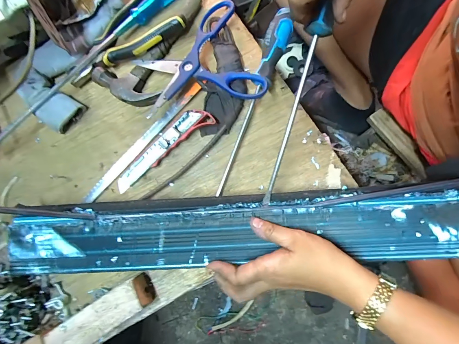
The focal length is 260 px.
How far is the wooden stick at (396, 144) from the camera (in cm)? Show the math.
Edges: (371, 114), (426, 176)
Real size across the view ≈ 15.9 cm
Apparent size = sqrt((426 - 371)^2 + (176 - 114)^2) = 83 px
Depth = focal length * real size / apparent size = 260 * 15.9 / 83 = 49.8 cm
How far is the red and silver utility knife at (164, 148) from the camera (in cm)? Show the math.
Edges: (117, 182), (209, 113)
Real size across the view ≈ 15.8 cm
Apparent size = sqrt((209 - 117)^2 + (182 - 113)^2) = 115 px
Depth = focal length * real size / apparent size = 260 * 15.8 / 115 = 35.7 cm
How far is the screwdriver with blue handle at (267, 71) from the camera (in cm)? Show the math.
Edges: (282, 8), (220, 195)
Real size across the view ≈ 27.1 cm
Apparent size = sqrt((282 - 220)^2 + (195 - 8)^2) = 197 px
Depth = focal length * real size / apparent size = 260 * 27.1 / 197 = 35.8 cm
